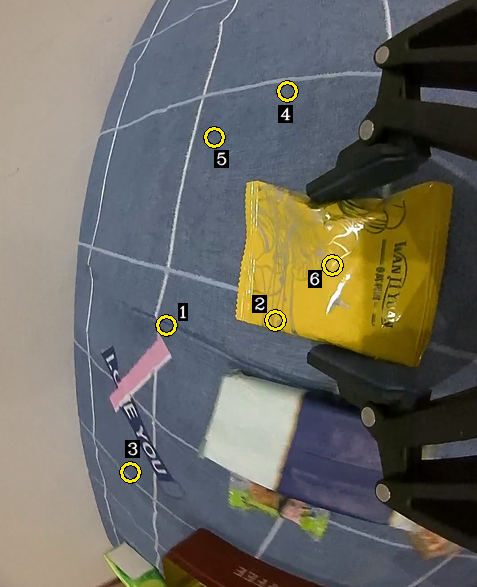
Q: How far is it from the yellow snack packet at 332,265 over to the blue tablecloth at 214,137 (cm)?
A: 11.3 centimetres
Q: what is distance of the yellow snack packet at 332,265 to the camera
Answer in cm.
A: 10.3 centimetres
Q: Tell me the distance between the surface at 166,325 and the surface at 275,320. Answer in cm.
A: 9.1 centimetres
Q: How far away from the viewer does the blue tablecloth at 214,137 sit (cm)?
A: 15.4 centimetres
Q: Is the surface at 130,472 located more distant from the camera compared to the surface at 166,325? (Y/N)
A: Y
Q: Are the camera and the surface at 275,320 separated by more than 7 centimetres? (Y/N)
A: Y
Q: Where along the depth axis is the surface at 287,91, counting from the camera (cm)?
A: 12.3 centimetres
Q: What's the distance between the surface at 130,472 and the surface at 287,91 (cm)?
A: 37.3 centimetres
